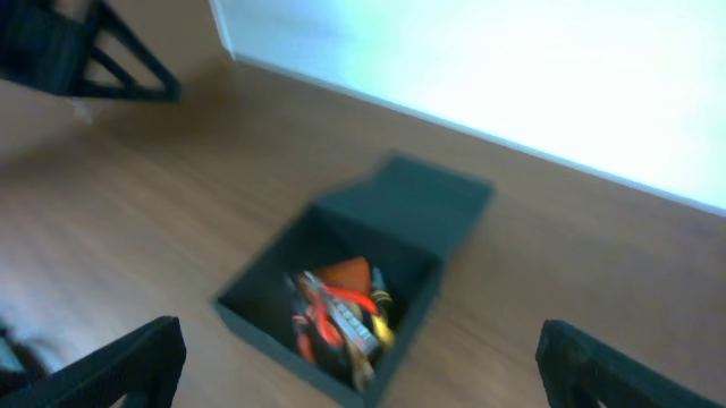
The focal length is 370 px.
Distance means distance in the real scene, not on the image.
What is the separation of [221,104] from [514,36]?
0.634m

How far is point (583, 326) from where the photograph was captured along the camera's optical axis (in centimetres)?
44.2

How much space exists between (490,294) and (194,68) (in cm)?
94.4

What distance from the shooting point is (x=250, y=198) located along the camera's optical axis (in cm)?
62.8

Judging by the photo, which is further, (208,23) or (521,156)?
(208,23)

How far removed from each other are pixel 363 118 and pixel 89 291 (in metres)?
0.566

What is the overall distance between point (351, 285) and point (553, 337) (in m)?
0.410

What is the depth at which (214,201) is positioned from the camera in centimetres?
63.0

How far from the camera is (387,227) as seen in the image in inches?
18.09

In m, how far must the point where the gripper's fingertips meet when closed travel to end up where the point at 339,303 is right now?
0.357

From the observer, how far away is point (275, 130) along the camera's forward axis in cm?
77.2

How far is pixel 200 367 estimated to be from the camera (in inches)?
16.91

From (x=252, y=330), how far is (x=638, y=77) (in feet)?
2.039

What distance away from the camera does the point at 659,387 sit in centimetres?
6.1

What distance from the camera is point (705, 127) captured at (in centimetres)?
51.6

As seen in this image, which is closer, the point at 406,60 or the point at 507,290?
the point at 507,290

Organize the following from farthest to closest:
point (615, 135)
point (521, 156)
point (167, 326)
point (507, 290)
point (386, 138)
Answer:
1. point (386, 138)
2. point (521, 156)
3. point (615, 135)
4. point (507, 290)
5. point (167, 326)

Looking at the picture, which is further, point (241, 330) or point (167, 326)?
point (241, 330)

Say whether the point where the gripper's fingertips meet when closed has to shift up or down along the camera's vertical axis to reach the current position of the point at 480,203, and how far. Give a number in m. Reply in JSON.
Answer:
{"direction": "up", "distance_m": 0.034}

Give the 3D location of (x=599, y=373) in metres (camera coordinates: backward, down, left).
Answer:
(-0.071, 0.033, -0.046)

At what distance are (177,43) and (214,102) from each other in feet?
0.721

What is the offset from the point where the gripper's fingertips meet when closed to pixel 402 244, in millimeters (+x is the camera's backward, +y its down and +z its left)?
(-359, 16, -52)

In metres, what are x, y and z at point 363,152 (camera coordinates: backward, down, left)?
(-0.706, -0.096, -0.007)

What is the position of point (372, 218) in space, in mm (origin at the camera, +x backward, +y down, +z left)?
(-476, 20, -17)

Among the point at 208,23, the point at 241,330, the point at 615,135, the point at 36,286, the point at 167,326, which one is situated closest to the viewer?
the point at 167,326

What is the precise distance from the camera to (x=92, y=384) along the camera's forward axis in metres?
0.064

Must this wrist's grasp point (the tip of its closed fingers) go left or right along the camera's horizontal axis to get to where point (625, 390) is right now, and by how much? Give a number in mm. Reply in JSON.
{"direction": "right", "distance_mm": 47}
